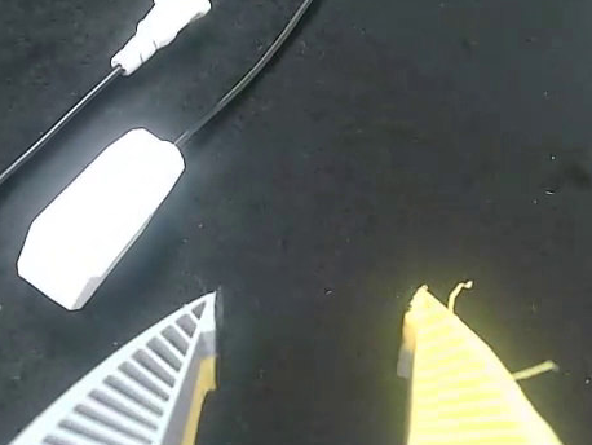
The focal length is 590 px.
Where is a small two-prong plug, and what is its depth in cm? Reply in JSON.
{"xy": [164, 18], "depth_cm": 20.3}
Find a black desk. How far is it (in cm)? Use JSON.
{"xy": [460, 119], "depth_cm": 26.5}
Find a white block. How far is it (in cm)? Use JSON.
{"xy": [98, 220], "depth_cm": 15.2}
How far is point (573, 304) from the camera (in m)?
0.252
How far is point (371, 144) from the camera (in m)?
0.236
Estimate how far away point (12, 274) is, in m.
0.170
